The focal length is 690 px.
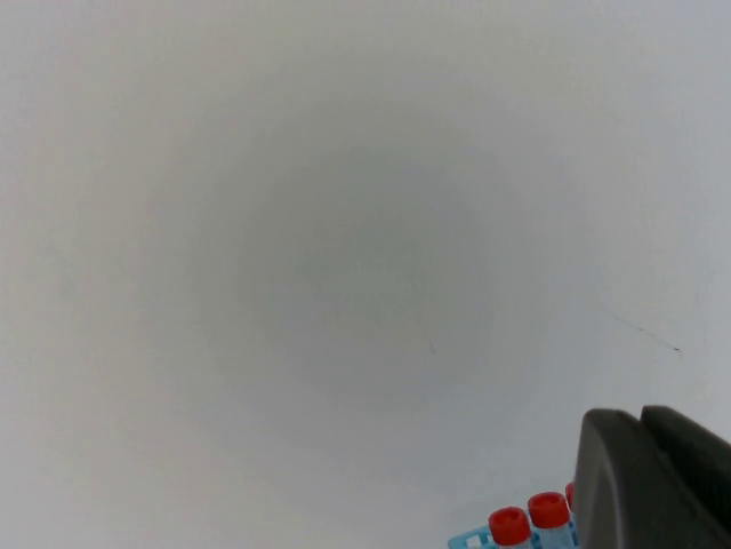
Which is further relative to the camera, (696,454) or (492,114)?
(492,114)

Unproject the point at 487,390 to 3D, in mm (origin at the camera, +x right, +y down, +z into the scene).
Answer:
(96, 88, 563)

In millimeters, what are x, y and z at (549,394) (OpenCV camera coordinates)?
(149, 93, 574)

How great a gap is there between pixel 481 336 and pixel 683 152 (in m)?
0.221

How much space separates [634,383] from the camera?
58.7cm

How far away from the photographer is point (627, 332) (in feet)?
1.902

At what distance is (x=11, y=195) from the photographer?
481 mm

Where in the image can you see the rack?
(467, 540)

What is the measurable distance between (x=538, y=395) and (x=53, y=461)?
37.6 cm

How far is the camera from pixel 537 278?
559 mm

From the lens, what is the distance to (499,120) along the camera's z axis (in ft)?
1.758

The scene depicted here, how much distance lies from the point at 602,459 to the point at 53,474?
0.502 meters

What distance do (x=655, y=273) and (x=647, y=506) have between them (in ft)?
1.764

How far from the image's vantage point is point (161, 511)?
1.738ft

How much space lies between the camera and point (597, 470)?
0.343 ft

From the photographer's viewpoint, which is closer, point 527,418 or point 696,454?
point 696,454

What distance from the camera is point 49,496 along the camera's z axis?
51.4 centimetres
